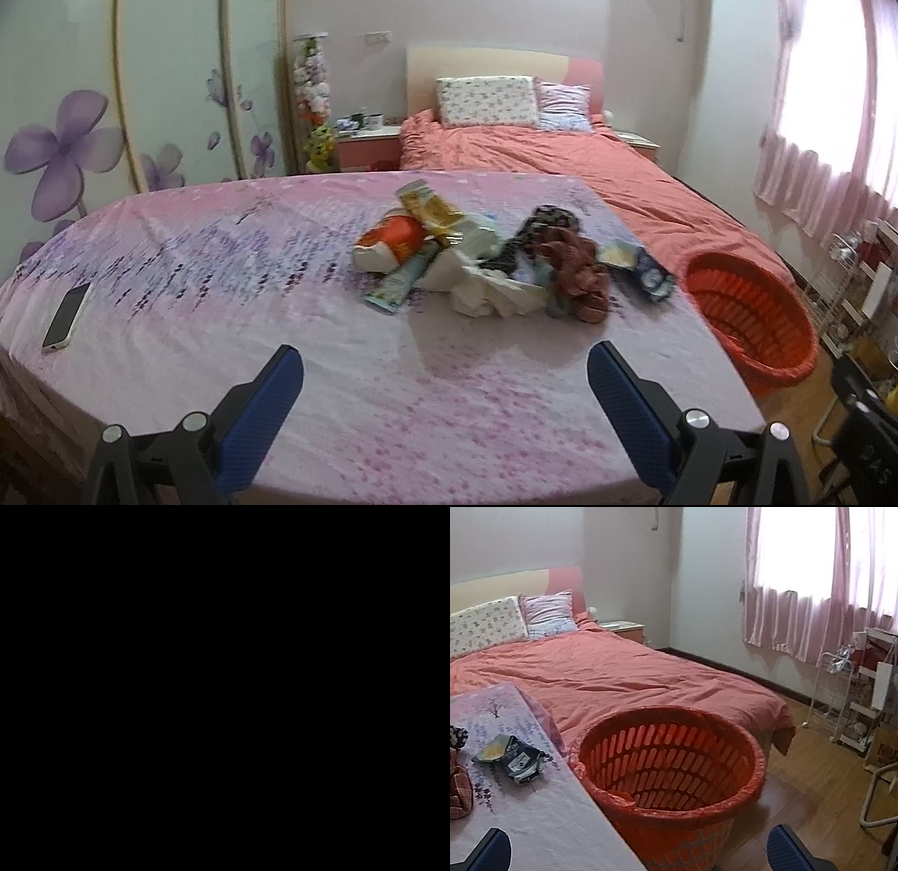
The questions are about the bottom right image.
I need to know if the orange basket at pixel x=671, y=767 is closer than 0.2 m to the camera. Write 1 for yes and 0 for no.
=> 0
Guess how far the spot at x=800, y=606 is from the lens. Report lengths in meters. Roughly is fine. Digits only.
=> 2.3
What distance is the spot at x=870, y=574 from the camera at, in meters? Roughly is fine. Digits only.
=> 1.8
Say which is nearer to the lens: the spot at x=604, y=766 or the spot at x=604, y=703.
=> spot at x=604, y=766
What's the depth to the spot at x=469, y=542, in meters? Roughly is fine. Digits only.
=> 1.8
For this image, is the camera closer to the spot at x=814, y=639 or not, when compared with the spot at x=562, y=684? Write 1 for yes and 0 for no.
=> 0
